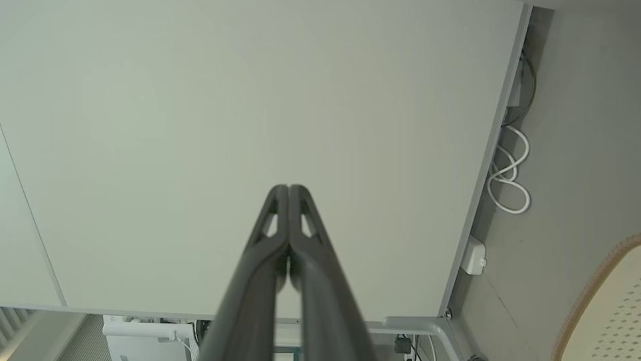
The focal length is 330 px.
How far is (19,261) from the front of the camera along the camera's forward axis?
864mm

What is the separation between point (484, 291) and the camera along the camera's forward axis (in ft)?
3.065

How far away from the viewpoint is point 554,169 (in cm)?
69.3

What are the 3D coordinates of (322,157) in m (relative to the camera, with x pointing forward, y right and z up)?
(0.776, 0.002, 0.053)

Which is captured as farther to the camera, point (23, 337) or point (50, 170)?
point (23, 337)

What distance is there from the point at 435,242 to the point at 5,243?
121.0 centimetres

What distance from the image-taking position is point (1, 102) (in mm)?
654

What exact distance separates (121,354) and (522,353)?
4.097 ft

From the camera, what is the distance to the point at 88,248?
85.5cm

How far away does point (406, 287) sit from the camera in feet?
3.228

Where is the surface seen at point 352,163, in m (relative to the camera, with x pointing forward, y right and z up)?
(0.787, 0.073, 0.041)

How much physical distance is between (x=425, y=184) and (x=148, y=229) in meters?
0.727

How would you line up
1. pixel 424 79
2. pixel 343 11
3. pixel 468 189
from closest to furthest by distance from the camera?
1. pixel 343 11
2. pixel 424 79
3. pixel 468 189

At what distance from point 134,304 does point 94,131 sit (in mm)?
564

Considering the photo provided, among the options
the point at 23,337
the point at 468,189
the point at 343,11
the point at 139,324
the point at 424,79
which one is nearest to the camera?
the point at 343,11

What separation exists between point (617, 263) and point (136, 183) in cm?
89.1

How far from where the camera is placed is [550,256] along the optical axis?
2.287 feet

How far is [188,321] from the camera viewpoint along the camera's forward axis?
1.062 metres

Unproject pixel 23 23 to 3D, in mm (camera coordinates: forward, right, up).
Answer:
(588, -603, 320)

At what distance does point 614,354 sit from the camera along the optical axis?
45.7cm

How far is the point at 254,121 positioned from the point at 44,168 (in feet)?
1.775

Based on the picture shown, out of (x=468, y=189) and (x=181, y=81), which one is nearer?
(x=181, y=81)

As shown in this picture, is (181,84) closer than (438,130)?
Yes
